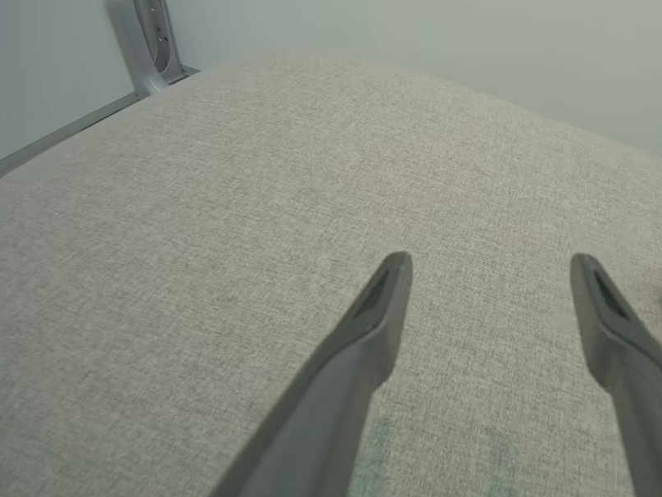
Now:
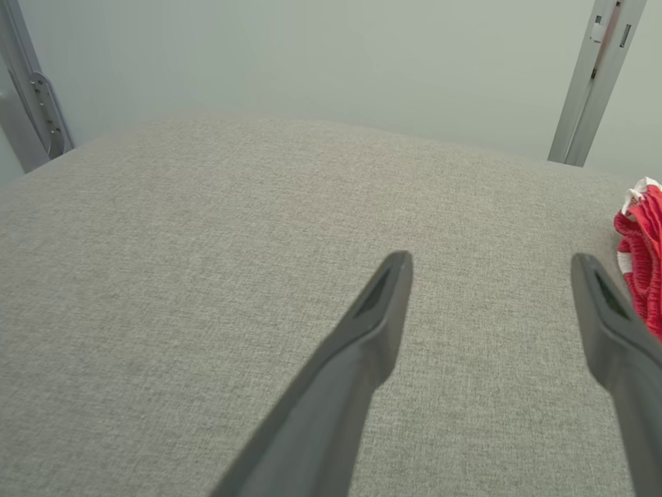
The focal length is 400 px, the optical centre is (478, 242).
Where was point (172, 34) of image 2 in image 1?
out of view
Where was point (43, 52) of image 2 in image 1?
out of view
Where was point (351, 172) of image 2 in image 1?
[489, 161]
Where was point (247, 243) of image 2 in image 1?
[381, 247]
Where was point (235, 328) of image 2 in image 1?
hidden
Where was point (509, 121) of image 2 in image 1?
[633, 103]
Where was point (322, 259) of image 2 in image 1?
[466, 283]
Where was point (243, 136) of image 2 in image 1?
[368, 94]
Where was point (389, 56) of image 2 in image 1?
[516, 8]
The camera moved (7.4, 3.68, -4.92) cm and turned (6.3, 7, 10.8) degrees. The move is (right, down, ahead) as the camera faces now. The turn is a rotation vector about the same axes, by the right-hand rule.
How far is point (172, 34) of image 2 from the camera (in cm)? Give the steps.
In image 1: out of view, so can't triangulate
Depth by eye ≈ 68.1 cm
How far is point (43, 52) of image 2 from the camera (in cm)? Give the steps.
In image 1: out of view, so can't triangulate
Depth by eye ≈ 70.1 cm
